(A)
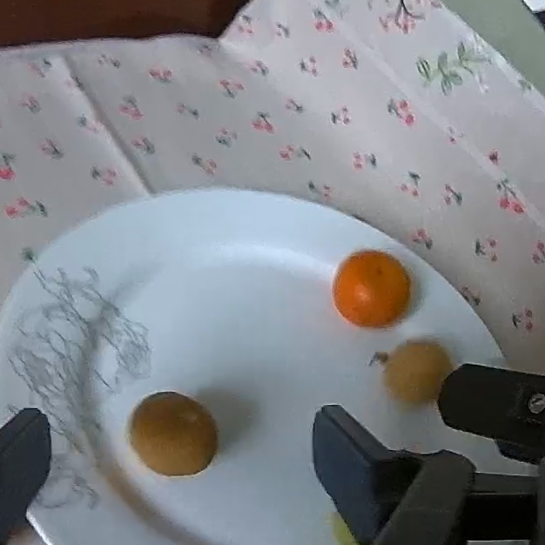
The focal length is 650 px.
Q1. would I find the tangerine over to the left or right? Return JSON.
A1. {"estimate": "right"}

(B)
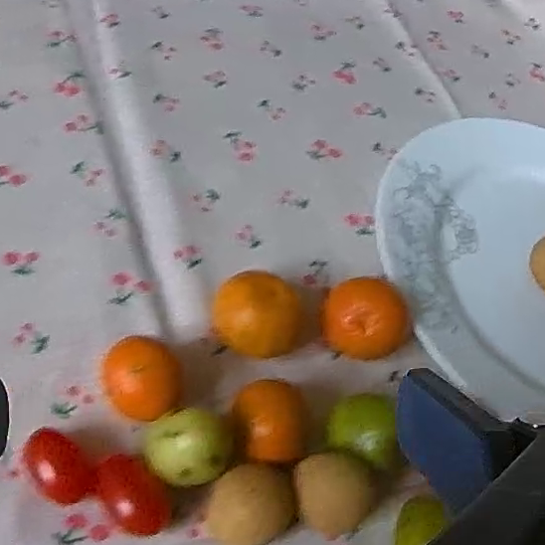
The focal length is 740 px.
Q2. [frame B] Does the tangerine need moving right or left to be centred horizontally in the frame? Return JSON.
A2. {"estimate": "right"}

